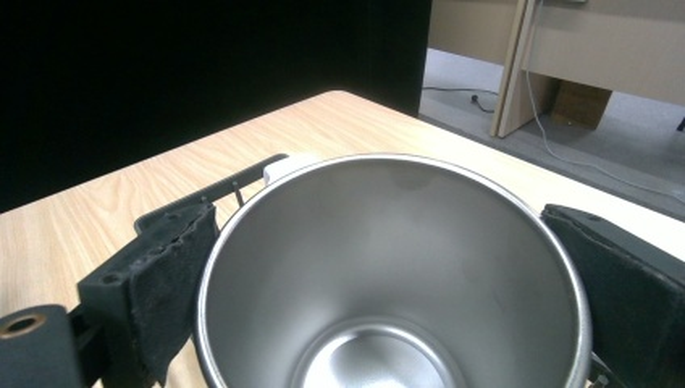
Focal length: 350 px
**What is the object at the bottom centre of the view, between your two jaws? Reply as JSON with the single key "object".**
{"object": "metal cup"}

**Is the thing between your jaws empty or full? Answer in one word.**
Empty

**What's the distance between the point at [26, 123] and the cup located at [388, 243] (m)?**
0.817 m.

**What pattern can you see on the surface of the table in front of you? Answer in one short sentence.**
The table has a light wood-grain pattern.

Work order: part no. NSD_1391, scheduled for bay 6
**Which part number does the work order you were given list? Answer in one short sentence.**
The work order lists part number NSD_1391.

